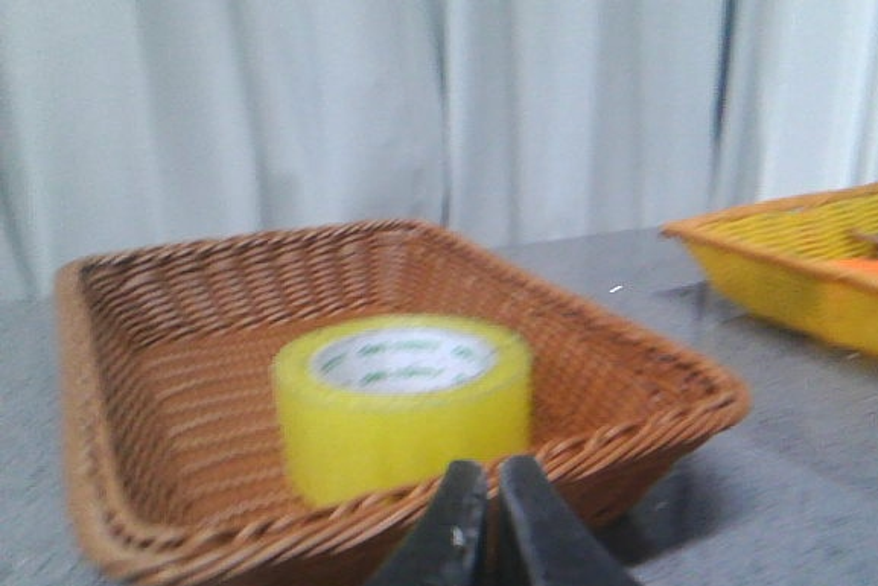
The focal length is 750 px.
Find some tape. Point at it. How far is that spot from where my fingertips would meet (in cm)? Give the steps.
Where the fingertips would meet: at (485, 548), depth ≈ 11.6 cm
Tape: at (343, 419), depth ≈ 27.8 cm
Forward = object depth - fingertip depth = 27.8 - 11.6 = 16.2 cm
Right of the fingertips ≈ -5.3 cm
Down from the fingertips ≈ -0.2 cm
Distance = sqrt(forward^2 + right^2 + down^2) = sqrt(16.2^2 + (-5.3)^2 + (-0.2)^2) = 17.0 cm
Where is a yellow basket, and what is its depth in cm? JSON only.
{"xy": [766, 251], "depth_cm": 48.1}
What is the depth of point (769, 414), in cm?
41.2
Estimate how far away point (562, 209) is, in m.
0.775
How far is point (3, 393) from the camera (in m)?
0.430
